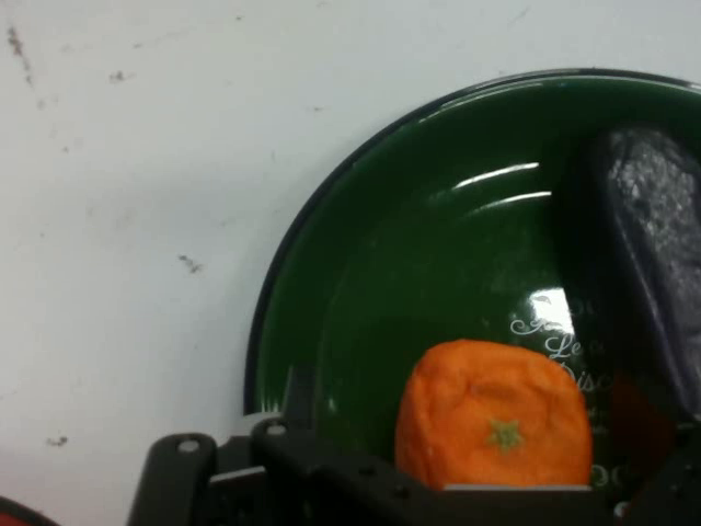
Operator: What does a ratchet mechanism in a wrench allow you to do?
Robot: It lets you keep turning a fastener in one direction by swinging the handle back and forth without removing the wrench.
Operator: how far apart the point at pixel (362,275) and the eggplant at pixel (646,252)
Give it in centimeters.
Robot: about 9.8 centimetres
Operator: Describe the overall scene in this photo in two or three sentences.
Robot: A shiny dark green dish with a black rim sits on a scuffed white surface. It holds a wrinkled orange fruit, which looks like a mandarin, and a long dark purple object that looks like an eggplant. Black gripper parts show along the bottom edge, and a bit of something red with a dark rim is in the lower left corner.
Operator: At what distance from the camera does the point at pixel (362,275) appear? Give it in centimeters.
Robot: about 25.1 centimetres
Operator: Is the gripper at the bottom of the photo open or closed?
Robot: It looks open
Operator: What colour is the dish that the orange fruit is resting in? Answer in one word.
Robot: Green
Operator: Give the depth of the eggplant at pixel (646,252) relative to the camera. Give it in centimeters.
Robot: about 21.0 centimetres
